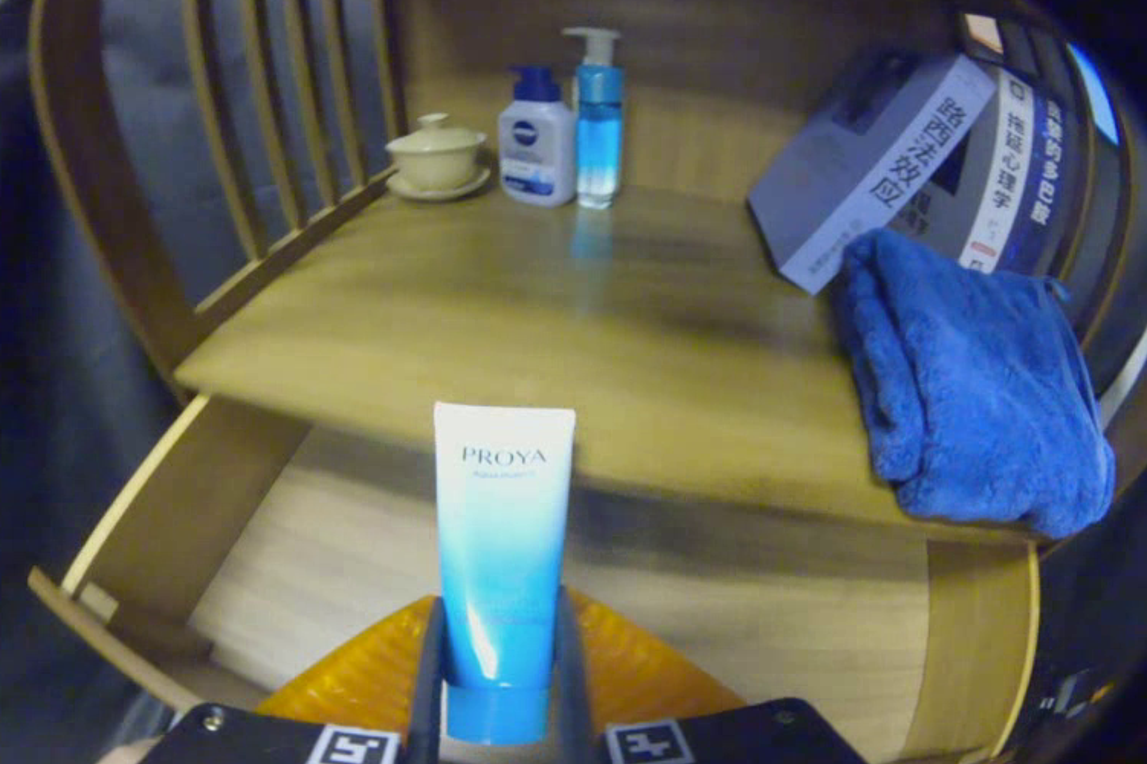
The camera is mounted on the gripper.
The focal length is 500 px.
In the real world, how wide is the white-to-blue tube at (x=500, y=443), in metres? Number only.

0.033

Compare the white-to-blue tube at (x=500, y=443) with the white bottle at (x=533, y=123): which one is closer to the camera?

white-to-blue tube

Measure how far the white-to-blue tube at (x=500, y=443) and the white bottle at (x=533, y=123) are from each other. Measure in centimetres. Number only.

31.9

